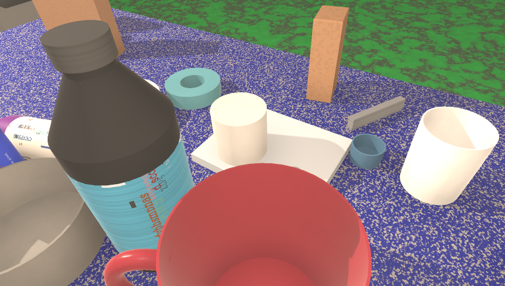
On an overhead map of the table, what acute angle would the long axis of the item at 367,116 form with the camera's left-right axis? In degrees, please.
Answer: 28 deg
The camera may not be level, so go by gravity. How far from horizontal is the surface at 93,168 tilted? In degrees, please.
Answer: 90 deg
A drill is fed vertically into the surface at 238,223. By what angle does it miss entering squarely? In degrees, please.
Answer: 86 deg
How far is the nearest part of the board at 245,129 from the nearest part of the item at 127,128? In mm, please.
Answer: 40 millimeters
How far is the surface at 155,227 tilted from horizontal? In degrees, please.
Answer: 90 deg
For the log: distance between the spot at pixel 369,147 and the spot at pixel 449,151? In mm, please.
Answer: 93 millimeters
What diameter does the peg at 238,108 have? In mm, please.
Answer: 52 millimeters
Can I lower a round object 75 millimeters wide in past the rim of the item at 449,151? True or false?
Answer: false
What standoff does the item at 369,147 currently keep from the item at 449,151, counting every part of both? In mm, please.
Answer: 19 millimeters
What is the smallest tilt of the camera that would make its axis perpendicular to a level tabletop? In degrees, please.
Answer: 48 deg
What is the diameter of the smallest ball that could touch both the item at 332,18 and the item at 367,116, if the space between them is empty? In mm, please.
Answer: 45 millimeters
